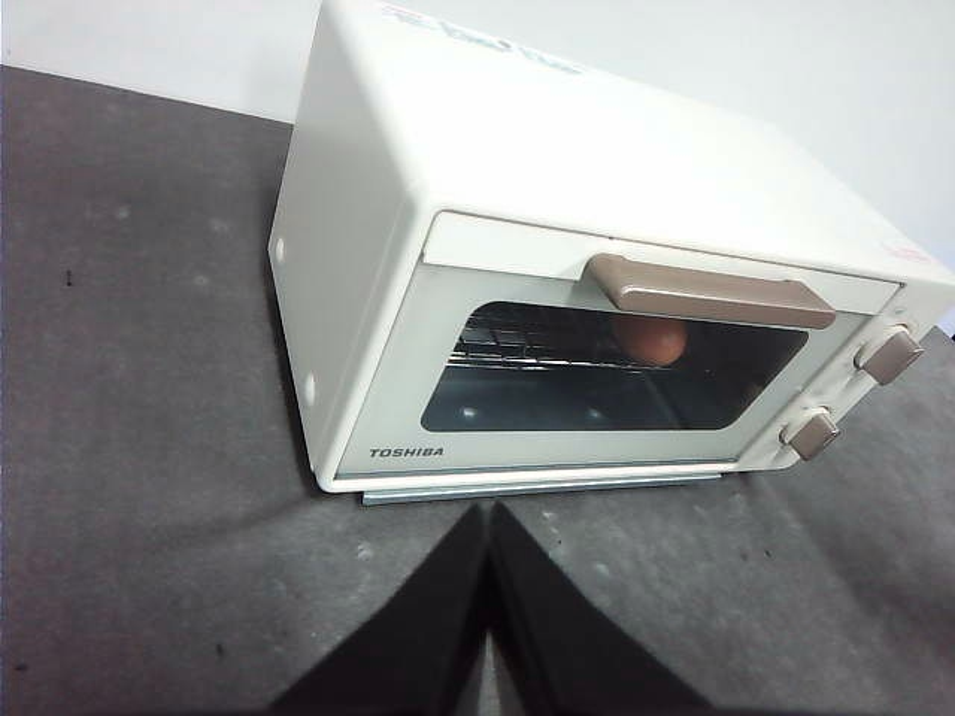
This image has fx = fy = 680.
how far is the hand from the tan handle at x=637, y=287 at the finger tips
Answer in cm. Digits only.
17.3
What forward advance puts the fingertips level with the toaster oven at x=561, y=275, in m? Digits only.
0.177
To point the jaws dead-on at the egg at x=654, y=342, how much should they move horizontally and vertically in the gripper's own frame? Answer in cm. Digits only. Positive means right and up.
(10.0, -6.4)
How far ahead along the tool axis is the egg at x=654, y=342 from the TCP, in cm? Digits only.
28.5
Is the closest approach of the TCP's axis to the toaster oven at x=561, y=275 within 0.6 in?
no
